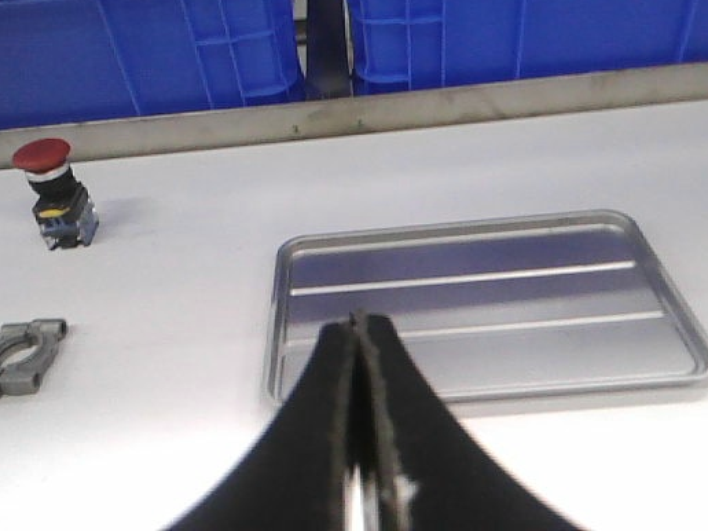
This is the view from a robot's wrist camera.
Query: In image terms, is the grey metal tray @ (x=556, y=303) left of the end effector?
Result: no
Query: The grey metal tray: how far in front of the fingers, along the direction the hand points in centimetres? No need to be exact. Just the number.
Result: 25
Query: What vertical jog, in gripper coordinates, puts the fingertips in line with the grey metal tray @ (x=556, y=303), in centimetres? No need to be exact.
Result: 13 down
